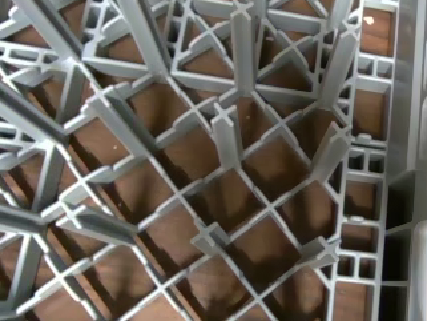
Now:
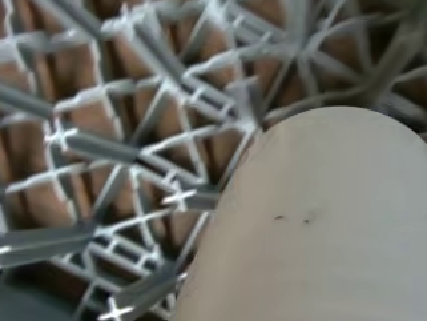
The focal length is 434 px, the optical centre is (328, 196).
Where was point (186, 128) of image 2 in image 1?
out of view
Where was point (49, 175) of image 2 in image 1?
out of view
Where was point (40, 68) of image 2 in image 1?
out of view
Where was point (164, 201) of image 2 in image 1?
out of view
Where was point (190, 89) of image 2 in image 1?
out of view
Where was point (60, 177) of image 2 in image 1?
out of view
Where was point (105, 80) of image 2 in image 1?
out of view
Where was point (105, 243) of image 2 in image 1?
out of view
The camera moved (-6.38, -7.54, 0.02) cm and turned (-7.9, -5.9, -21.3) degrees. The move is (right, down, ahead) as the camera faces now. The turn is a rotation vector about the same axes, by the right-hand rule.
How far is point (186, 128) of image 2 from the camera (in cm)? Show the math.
Match in image 1: out of view, so can't triangulate
Depth ≈ 25.2 cm
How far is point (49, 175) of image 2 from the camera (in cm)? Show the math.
Match in image 1: out of view, so can't triangulate
Depth ≈ 24.3 cm
